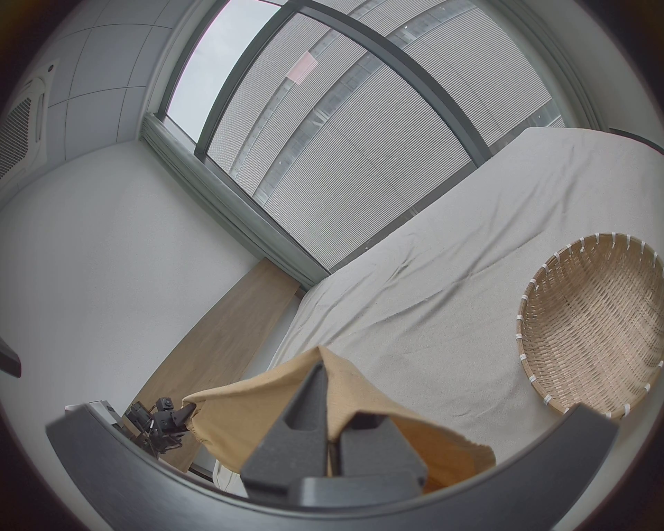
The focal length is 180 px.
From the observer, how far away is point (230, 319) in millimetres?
1011

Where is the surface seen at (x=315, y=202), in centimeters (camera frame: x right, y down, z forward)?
(-11.3, -46.1, 125.5)

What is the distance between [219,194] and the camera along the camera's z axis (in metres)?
1.20

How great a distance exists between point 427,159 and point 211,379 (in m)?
1.75

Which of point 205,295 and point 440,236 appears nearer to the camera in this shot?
point 440,236

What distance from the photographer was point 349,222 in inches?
49.73

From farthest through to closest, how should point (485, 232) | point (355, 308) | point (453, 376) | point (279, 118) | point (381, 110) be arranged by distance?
1. point (279, 118)
2. point (381, 110)
3. point (355, 308)
4. point (485, 232)
5. point (453, 376)

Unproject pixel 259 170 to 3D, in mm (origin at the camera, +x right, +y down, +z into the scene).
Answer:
(-558, -741, 1239)

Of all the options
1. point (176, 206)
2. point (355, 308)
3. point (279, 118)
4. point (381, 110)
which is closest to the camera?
point (355, 308)

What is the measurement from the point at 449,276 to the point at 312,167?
3.538 ft

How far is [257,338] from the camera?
3.451 ft

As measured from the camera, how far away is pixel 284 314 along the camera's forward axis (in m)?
1.38

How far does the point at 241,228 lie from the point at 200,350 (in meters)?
0.93

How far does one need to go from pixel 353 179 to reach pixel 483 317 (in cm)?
106.6

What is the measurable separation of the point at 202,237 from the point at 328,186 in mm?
1055

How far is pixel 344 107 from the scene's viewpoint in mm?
872

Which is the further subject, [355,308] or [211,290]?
[211,290]

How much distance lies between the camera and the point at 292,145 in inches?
42.28

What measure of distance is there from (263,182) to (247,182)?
17.6 cm

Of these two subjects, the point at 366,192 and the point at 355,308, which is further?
the point at 366,192

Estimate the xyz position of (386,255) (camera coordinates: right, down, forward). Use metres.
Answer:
(0.278, -0.052, 0.885)

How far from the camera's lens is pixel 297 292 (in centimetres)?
155.8

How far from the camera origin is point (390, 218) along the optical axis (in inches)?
45.78
